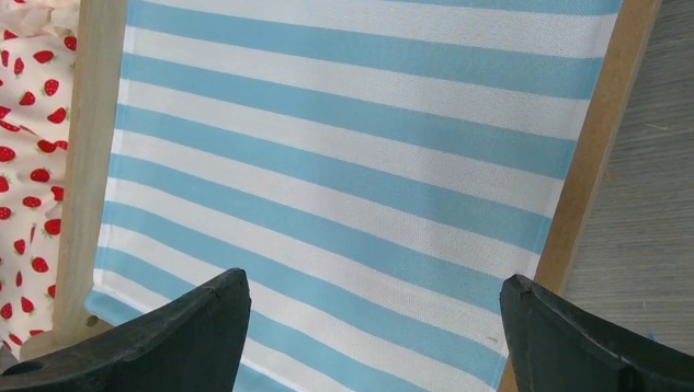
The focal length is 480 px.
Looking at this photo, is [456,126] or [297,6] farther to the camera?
[297,6]

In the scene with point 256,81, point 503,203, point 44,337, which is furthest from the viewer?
point 44,337

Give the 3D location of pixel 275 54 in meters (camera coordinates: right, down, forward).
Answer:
(-0.046, -0.093, 0.321)

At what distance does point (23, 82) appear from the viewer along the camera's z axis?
465 millimetres

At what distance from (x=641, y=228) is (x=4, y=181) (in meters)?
0.55

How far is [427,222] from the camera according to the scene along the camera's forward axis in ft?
0.88

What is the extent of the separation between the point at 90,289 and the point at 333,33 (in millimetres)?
291

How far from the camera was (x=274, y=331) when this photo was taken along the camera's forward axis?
325 mm

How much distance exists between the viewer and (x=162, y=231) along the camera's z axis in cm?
37.5

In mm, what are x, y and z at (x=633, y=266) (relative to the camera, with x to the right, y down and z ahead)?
(187, 46, 293)

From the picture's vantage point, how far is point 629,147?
29.1cm

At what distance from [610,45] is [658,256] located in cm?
16.5

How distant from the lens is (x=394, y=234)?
11.05 inches

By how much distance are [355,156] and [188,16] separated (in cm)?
16.7

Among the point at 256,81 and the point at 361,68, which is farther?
the point at 256,81

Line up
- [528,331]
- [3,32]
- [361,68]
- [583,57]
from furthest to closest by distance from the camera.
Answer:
[3,32] > [361,68] > [583,57] > [528,331]

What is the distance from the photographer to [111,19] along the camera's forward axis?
1.201 feet

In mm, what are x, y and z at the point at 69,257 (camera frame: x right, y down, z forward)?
(-220, 50, 392)

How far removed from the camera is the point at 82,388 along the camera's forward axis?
0.07 m

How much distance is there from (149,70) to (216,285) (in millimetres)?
293

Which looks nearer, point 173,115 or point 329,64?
point 329,64

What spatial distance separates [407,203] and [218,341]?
0.17 m

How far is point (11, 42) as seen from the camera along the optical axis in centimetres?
49.6
